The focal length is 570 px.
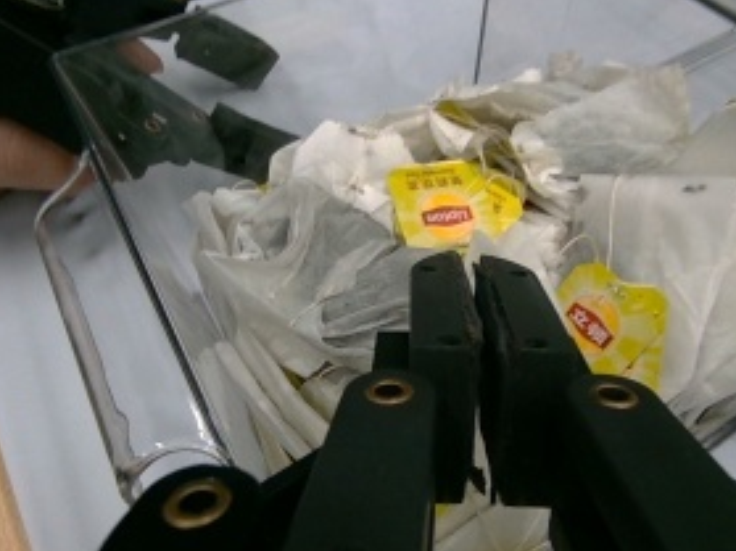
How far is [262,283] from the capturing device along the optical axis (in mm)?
126

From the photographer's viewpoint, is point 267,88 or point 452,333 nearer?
point 452,333

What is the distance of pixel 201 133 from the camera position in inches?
8.04

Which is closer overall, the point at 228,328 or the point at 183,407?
the point at 228,328

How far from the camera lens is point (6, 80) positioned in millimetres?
180

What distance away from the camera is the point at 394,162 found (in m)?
0.168

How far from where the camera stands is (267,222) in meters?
0.152

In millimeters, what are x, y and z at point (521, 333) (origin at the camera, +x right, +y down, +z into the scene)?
(22, 8, 82)

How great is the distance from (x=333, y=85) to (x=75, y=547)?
21.5 cm

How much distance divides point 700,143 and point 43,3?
0.195 meters

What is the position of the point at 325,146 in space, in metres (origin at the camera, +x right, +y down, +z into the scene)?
(-0.012, -0.037, 0.167)

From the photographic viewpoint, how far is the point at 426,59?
11.51 inches

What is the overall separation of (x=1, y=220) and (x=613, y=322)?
0.231 m

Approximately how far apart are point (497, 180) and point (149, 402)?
5.08 inches

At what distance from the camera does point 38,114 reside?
19.1 cm

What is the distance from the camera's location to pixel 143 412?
7.33 inches

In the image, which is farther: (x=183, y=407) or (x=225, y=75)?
(x=225, y=75)
